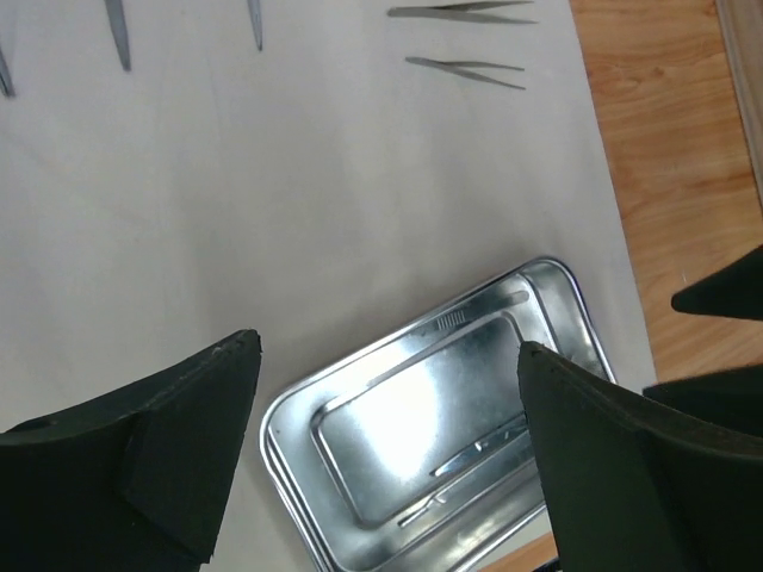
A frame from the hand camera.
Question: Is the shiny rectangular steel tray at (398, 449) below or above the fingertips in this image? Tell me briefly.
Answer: In the image, the shiny rectangular steel tray at (398, 449) is below the fingertips.

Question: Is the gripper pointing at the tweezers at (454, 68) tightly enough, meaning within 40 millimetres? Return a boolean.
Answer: false

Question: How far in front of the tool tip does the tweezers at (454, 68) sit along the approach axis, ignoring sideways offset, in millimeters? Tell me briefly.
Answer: 274 millimetres in the pointing direction.

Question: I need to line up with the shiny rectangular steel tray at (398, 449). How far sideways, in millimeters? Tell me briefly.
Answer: 7 millimetres to the right, more or less.

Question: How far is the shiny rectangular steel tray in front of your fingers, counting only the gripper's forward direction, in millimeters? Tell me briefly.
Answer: 42 millimetres ahead.

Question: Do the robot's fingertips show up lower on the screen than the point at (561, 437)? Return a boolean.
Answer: False.

